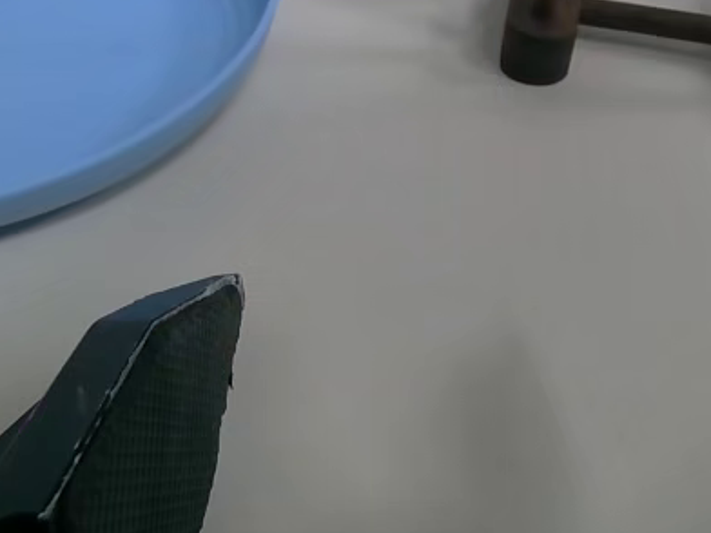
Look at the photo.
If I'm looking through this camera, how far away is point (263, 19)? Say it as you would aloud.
Two hundred eighteen millimetres.
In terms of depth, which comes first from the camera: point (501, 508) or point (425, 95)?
Point (501, 508).
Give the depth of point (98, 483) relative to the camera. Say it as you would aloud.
Sixty-four millimetres.
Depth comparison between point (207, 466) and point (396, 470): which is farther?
Point (396, 470).
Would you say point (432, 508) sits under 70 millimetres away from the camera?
No.
